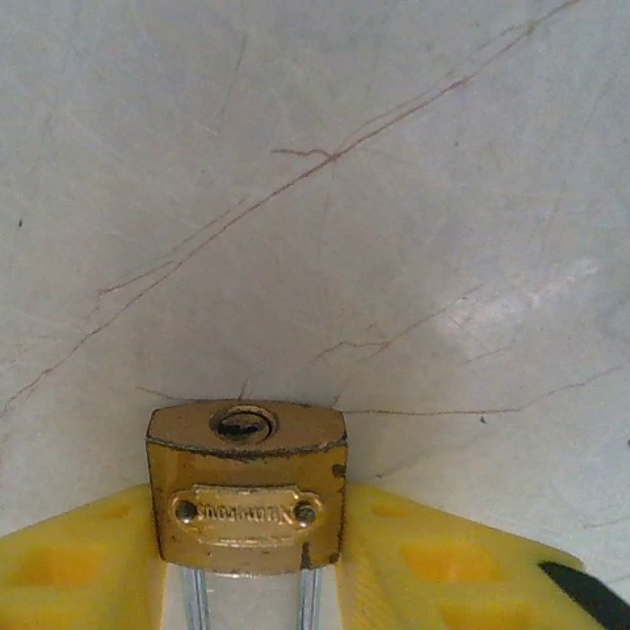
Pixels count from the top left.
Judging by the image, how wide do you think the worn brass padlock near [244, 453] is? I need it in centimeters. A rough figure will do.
3 centimeters

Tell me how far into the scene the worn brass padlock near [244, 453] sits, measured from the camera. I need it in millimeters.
72 millimeters

